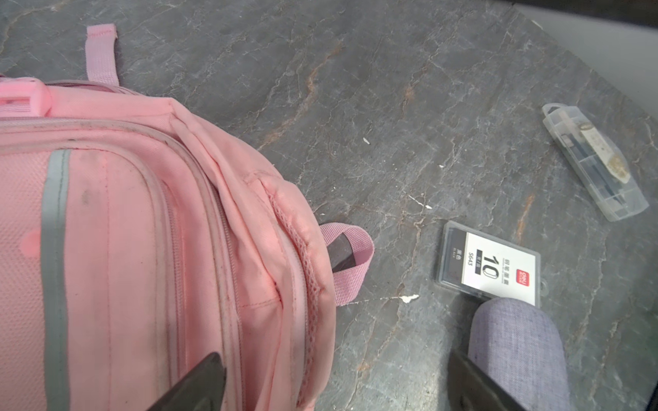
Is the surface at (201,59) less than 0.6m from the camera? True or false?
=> True.
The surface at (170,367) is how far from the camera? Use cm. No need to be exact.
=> 12
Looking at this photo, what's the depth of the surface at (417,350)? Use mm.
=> 197
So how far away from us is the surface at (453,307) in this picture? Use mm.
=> 212
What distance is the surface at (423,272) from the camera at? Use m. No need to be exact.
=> 0.22
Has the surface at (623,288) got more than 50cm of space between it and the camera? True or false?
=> False.
